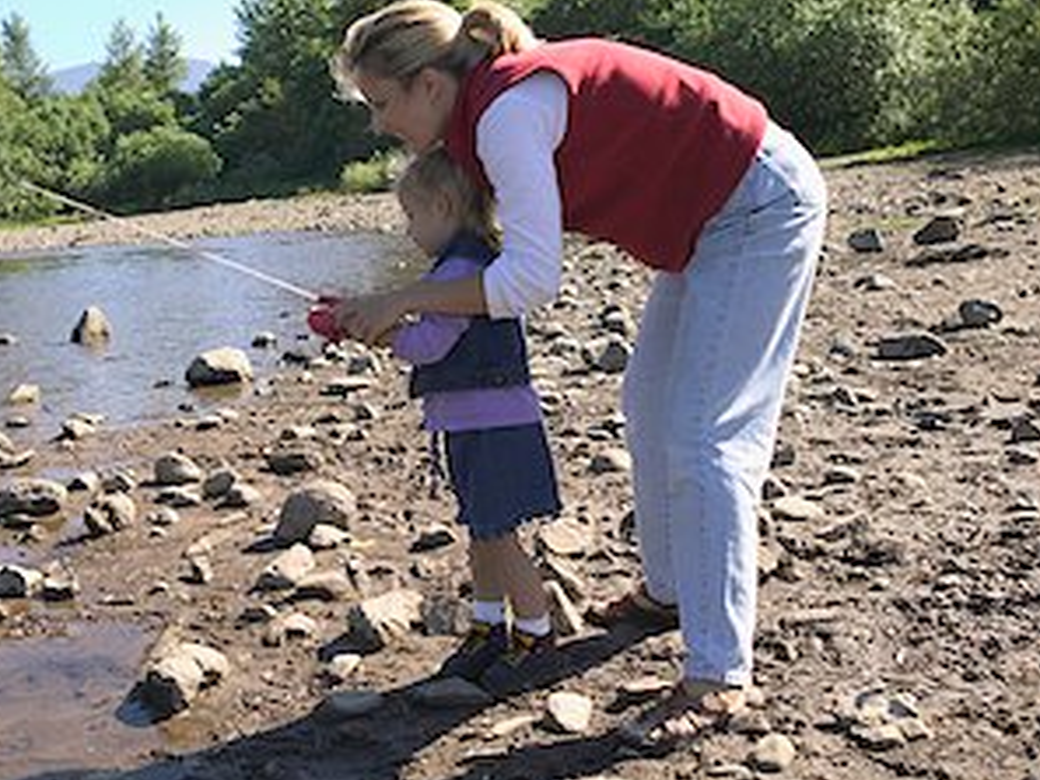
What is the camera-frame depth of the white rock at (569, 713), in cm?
391.0
